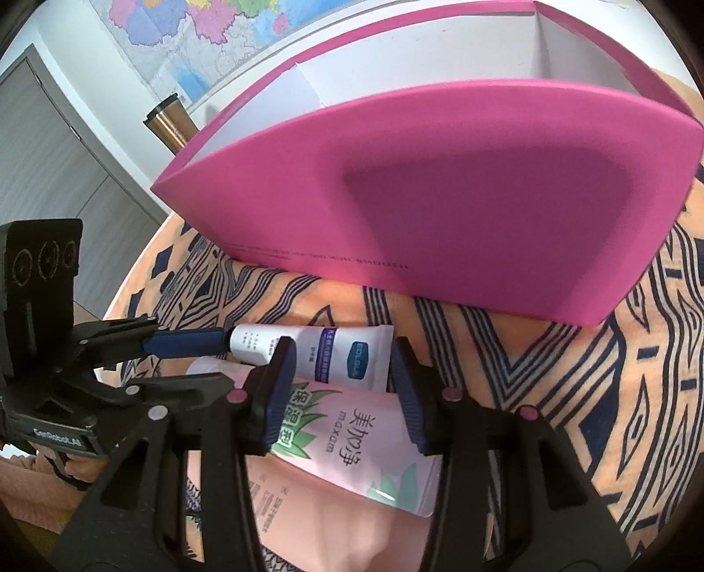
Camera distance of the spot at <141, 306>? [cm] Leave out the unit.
29.6

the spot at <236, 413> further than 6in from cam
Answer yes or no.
no

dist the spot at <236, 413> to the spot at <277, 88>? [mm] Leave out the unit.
314

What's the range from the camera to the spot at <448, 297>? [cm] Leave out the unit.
12.1

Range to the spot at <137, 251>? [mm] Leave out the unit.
1123

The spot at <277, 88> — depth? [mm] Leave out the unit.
248

